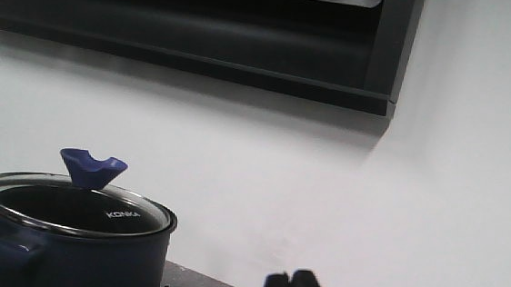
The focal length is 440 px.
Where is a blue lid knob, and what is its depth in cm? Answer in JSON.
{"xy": [89, 173], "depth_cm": 42.6}
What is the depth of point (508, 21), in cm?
53.5
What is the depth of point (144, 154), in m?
0.751
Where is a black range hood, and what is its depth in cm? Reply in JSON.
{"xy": [320, 38], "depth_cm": 59.7}
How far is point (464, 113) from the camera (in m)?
0.562
